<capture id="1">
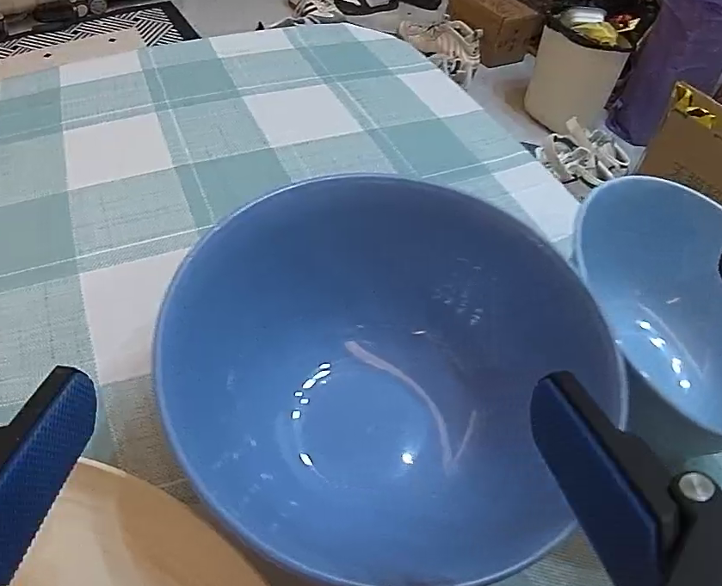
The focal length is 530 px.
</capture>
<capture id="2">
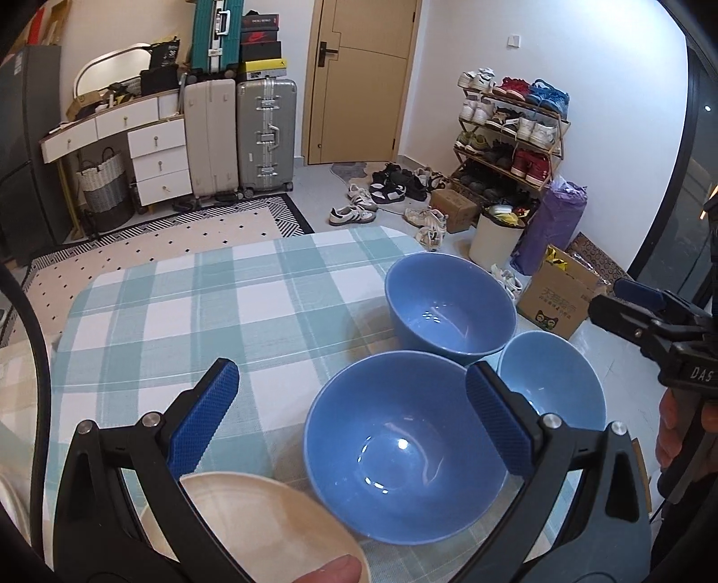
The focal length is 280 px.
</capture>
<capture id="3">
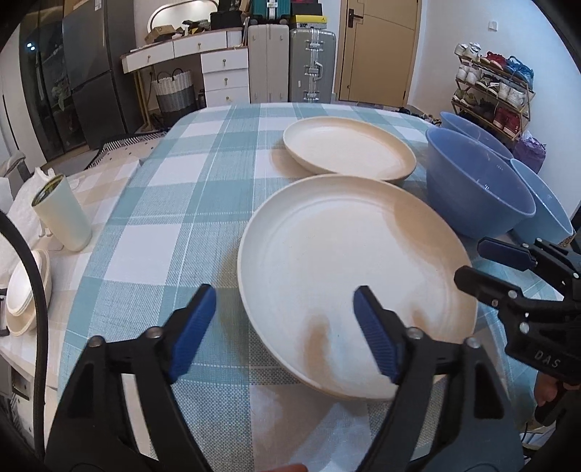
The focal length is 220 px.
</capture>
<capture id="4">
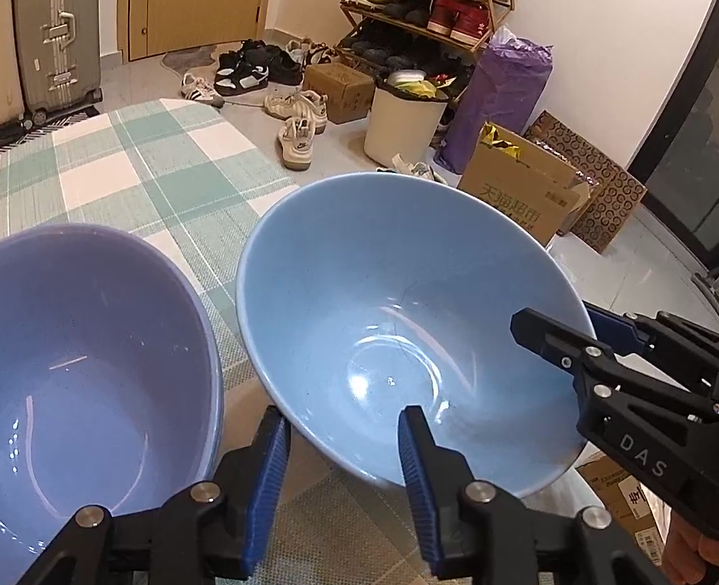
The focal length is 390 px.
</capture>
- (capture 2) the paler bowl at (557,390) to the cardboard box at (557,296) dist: 43.2 inches
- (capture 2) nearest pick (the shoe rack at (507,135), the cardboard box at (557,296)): The cardboard box
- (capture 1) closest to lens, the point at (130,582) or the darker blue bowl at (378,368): The point at (130,582)
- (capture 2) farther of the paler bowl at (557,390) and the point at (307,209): The point at (307,209)
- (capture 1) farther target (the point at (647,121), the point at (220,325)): The point at (647,121)
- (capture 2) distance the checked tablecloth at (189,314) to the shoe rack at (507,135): 76.0 inches
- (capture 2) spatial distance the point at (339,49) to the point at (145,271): 98.7 inches
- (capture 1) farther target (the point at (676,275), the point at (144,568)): The point at (676,275)
